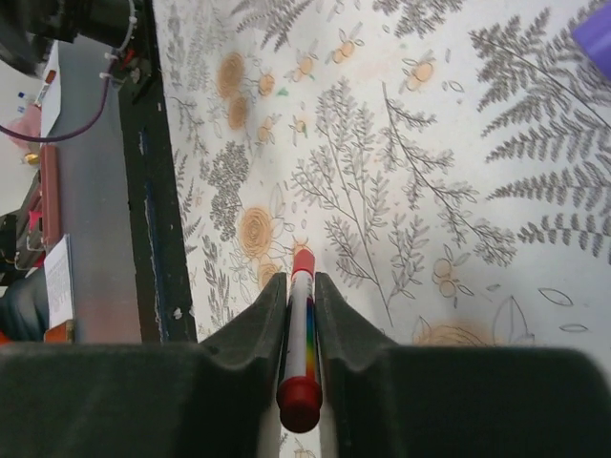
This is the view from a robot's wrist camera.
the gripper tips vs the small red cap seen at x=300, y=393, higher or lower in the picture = higher
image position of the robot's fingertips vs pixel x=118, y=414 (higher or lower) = higher
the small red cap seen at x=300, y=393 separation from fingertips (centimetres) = 7.0
